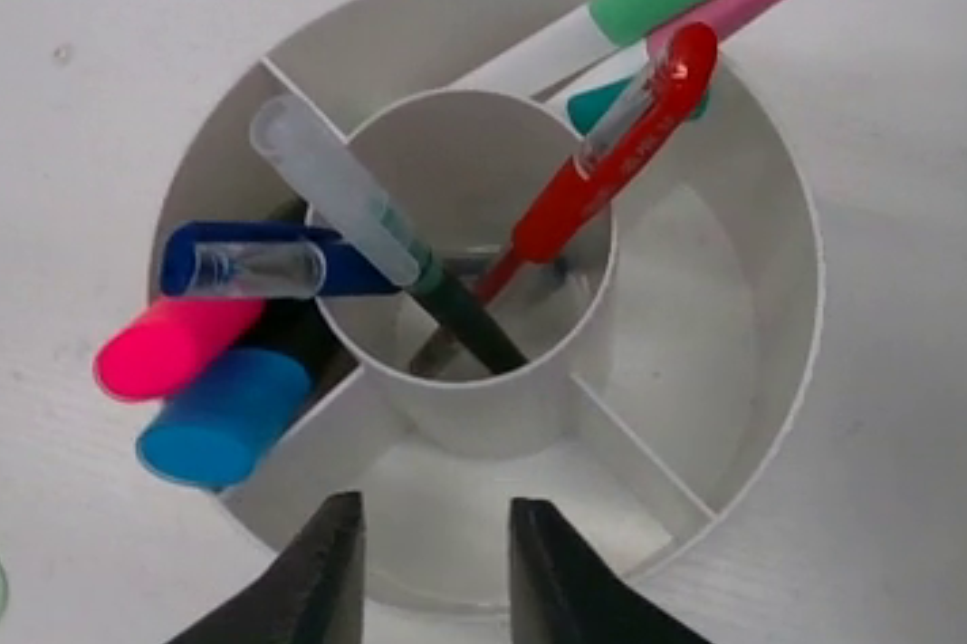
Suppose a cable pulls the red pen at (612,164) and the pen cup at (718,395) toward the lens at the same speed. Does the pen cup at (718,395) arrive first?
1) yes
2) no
2

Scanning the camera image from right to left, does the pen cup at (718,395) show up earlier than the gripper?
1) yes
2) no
1

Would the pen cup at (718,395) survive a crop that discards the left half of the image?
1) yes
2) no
1

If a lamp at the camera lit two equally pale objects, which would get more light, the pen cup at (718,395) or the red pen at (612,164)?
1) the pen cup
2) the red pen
2

